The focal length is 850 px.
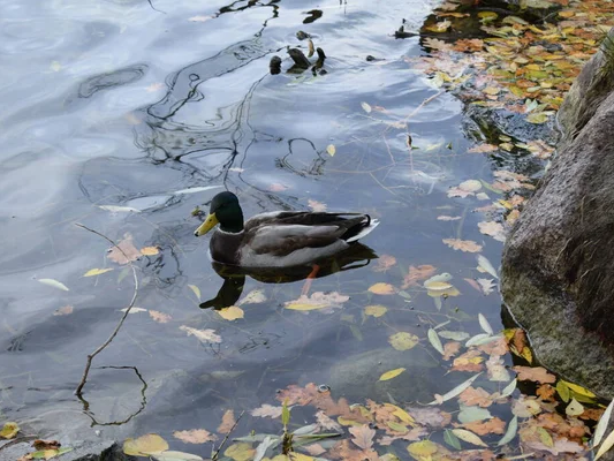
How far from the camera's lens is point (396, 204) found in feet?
22.6

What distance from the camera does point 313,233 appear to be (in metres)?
6.20

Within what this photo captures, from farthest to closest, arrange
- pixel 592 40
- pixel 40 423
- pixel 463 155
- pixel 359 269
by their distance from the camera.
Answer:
1. pixel 592 40
2. pixel 463 155
3. pixel 359 269
4. pixel 40 423

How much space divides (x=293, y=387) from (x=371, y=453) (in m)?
0.72

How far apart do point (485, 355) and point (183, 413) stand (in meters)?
1.87

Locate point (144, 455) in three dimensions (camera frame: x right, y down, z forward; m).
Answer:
(-0.86, 1.19, 4.51)

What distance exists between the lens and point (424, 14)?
10476mm

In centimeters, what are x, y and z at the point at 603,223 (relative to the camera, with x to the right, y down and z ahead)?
(168, -4, 481)

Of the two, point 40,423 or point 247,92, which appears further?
point 247,92

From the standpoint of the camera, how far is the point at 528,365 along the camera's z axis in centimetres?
513

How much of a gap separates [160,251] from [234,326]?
1.07 metres

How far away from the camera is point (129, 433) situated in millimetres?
4691

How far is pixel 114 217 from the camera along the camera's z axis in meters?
6.75

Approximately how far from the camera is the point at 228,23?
34.0 ft

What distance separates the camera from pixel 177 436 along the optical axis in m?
4.66

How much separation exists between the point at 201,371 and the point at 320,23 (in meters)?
6.15

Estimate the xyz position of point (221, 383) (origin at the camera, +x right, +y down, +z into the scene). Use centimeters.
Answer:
(-51, 91, 508)

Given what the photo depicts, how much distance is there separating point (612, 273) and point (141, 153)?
4.48 metres

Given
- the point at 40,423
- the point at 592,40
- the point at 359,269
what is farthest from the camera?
the point at 592,40

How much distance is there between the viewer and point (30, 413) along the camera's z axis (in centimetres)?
483

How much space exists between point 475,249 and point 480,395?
5.27 ft

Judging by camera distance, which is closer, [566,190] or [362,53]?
[566,190]

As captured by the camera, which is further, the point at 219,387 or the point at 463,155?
the point at 463,155
